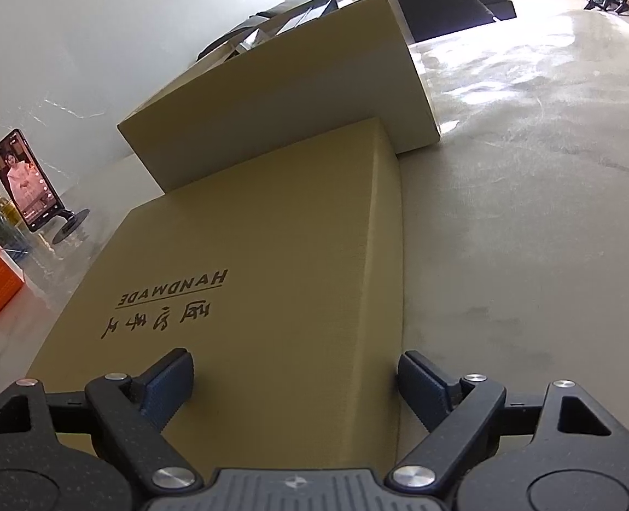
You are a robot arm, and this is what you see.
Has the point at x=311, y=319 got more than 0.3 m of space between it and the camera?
no

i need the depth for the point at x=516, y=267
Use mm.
183 mm

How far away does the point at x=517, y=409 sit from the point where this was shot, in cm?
8.1 cm

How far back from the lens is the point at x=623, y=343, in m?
0.127 m

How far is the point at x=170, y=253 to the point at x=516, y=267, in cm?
17.5 cm

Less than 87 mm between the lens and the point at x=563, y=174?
no

